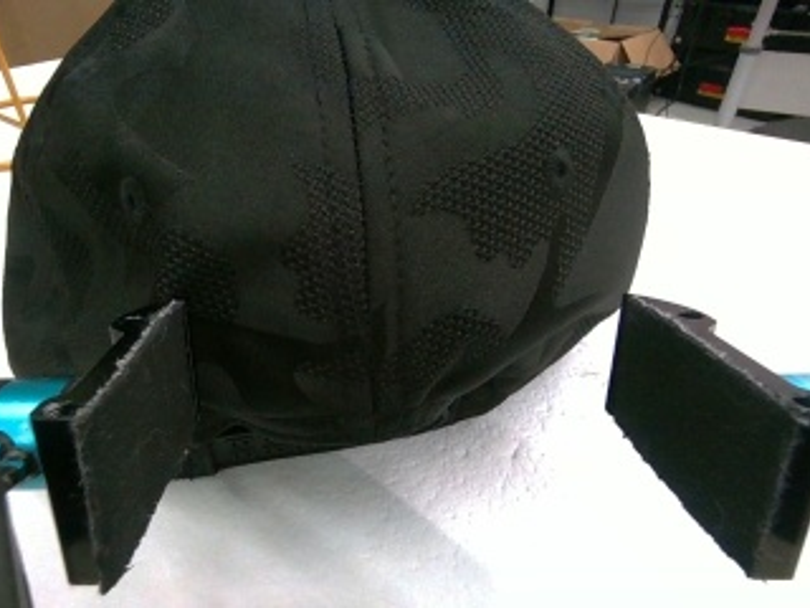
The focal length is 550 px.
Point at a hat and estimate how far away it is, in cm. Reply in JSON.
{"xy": [345, 171], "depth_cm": 9.3}
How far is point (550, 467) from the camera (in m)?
0.15
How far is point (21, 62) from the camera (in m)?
1.74
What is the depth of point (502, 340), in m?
0.11
